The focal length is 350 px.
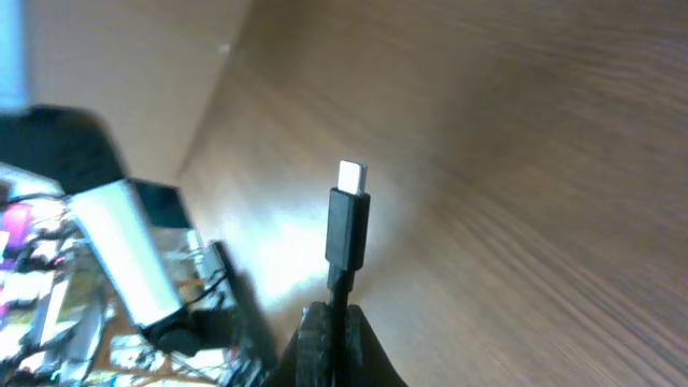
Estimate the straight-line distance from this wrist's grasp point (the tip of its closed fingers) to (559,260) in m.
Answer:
0.26

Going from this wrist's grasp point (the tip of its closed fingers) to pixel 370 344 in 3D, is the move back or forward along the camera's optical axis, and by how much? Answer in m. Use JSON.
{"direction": "back", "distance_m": 0.027}

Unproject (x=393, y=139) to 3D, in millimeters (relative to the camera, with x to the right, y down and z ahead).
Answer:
(66, -66, 433)

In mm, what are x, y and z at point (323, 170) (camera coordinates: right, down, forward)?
(-26, -32, 518)

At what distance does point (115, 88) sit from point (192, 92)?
0.538ft

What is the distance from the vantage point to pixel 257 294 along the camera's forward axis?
57.4 centimetres

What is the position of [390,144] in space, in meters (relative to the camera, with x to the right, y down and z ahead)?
(0.062, -0.059, 0.436)

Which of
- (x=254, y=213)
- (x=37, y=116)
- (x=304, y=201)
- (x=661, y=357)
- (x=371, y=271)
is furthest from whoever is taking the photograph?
(x=254, y=213)

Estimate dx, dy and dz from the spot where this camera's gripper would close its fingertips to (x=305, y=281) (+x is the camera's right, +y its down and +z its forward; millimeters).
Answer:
(-50, 92, 403)

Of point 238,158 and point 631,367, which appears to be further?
point 238,158

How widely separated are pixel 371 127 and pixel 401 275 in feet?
0.65

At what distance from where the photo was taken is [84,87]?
2.430ft

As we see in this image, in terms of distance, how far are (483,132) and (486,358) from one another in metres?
0.21

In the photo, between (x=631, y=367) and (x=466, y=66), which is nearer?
(x=631, y=367)

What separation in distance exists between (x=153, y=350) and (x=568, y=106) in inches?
21.34

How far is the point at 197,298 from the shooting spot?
0.63 meters

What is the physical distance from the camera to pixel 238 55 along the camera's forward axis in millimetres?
825

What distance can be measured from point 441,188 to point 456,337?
148 mm

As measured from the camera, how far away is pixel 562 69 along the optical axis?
12.20 inches

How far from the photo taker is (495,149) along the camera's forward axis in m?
0.34

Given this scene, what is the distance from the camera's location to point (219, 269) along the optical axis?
2.087ft

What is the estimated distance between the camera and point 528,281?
0.29 metres

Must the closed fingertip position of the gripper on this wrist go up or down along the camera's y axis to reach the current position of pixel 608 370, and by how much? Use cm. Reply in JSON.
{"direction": "down", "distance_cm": 9.3}

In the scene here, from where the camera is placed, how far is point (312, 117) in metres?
0.56

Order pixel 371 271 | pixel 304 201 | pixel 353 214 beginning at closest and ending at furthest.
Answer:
pixel 353 214 → pixel 371 271 → pixel 304 201

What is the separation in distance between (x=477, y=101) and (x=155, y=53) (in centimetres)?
72.7
